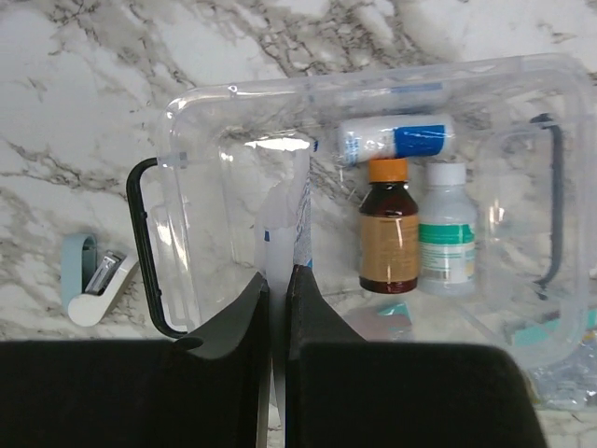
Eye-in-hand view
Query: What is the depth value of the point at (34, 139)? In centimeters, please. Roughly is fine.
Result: 28 centimeters
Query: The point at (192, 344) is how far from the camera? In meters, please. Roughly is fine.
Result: 0.07 meters
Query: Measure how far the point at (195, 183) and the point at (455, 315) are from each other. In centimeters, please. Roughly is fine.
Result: 25 centimeters
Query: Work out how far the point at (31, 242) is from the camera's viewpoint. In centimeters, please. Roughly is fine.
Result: 29 centimeters
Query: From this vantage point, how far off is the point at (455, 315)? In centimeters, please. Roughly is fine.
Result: 33 centimeters
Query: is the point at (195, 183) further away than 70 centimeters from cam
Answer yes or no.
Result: no
